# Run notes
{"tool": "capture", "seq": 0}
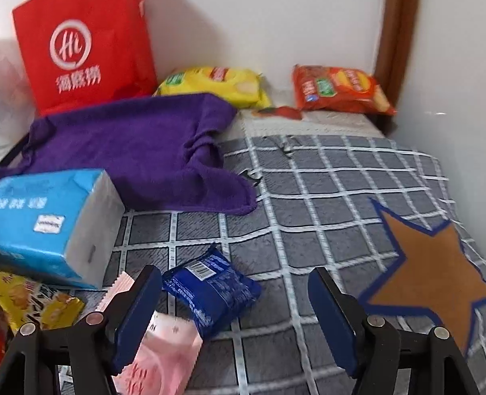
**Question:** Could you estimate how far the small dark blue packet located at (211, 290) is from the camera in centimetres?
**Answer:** 14.6

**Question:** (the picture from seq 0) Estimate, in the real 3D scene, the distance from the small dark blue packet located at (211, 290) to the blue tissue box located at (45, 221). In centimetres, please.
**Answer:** 12.7

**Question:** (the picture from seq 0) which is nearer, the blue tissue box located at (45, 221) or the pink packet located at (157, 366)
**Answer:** pink packet

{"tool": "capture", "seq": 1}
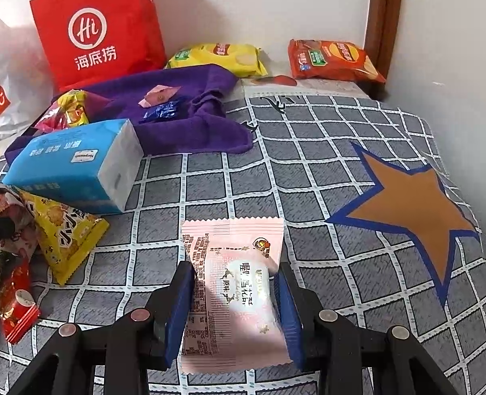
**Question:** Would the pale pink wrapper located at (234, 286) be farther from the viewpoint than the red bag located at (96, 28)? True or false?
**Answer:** False.

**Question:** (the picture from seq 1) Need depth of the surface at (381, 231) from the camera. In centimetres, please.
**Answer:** 18.7

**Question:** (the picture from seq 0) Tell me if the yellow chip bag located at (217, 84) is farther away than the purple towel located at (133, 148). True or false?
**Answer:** True.

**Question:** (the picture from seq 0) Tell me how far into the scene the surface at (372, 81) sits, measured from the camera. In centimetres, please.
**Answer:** 39.7

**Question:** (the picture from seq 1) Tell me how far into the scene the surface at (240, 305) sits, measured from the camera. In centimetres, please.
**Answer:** 9.7

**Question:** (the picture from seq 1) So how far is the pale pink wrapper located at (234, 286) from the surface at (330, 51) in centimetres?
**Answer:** 49.1

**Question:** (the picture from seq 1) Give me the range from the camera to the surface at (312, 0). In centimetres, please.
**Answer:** 38.4

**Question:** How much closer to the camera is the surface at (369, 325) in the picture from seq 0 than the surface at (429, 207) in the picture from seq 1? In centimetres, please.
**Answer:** 13.5

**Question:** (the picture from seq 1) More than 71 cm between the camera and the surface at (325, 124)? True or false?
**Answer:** False.

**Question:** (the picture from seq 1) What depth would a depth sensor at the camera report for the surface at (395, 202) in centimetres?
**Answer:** 20.7

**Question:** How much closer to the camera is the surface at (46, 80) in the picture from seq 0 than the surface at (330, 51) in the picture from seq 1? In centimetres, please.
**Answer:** 12.2

